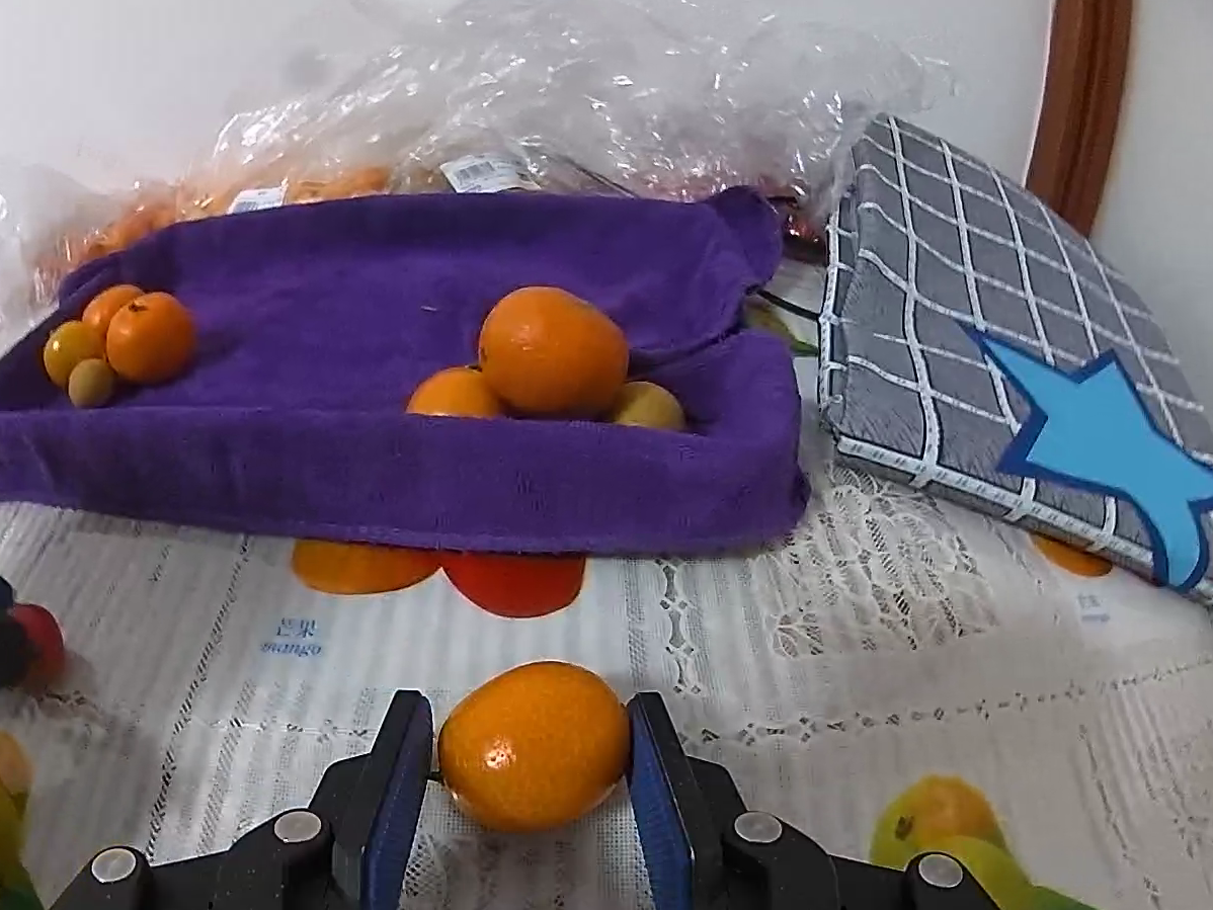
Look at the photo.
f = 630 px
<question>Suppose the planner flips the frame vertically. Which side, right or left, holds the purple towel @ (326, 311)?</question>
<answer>Left</answer>
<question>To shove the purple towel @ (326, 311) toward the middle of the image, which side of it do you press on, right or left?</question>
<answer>Left</answer>
